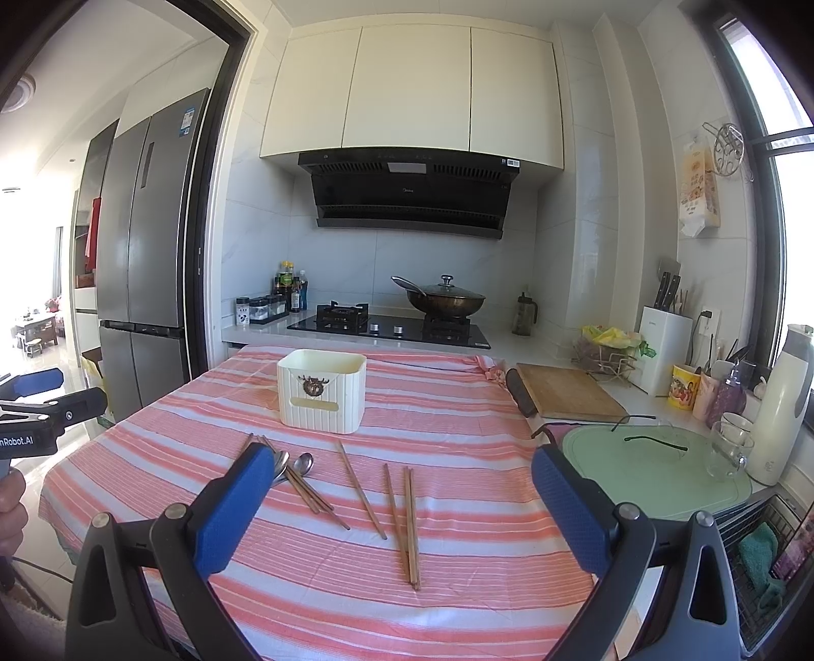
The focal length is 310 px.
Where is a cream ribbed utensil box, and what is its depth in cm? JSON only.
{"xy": [320, 386], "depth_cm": 54.8}
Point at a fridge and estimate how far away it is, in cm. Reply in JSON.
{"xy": [142, 267], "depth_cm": 97.5}
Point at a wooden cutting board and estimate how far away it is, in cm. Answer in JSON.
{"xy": [560, 393], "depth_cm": 63.4}
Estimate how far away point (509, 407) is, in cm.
72.3
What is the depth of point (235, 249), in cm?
106.4
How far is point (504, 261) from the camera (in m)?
1.419
